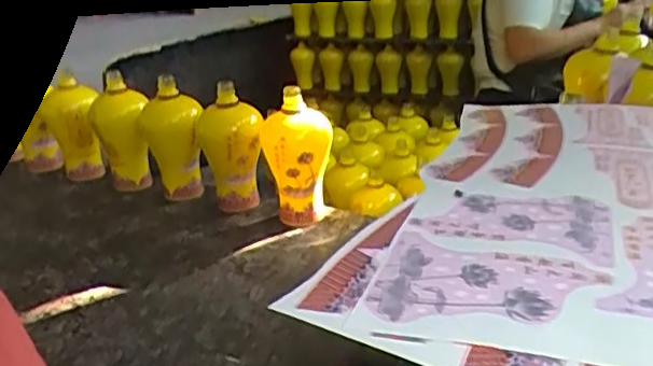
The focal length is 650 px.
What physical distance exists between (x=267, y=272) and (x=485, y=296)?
604 millimetres

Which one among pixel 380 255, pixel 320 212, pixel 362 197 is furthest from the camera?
pixel 362 197

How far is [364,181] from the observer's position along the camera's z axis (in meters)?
1.271

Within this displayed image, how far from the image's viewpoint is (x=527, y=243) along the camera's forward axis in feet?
1.212

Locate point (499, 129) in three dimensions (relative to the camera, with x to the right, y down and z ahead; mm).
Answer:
(148, -46, 555)

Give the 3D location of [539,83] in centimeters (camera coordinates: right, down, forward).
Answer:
(47.7, -22.3, 145.3)

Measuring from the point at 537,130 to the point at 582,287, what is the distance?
0.243 m

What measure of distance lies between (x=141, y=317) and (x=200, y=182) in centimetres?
30.3

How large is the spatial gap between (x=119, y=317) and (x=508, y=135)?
529mm

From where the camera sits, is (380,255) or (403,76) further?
(403,76)

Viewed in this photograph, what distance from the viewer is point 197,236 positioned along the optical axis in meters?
0.967

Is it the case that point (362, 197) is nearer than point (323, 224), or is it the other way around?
point (323, 224)

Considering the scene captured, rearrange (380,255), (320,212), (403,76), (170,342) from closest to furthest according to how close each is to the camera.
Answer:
(380,255)
(170,342)
(320,212)
(403,76)

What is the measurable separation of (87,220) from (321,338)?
0.468 m

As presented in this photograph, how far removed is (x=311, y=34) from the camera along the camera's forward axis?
6.585 ft

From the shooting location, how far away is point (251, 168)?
3.230ft

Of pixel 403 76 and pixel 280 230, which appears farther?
pixel 403 76

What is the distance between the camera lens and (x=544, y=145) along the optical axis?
20.61 inches

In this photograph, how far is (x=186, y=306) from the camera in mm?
811

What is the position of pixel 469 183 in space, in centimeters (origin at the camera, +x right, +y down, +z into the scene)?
(9.7, 0.0, 44.0)

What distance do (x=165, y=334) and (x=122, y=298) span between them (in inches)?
4.24

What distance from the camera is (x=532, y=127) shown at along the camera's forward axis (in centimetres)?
56.0

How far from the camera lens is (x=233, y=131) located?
936 mm
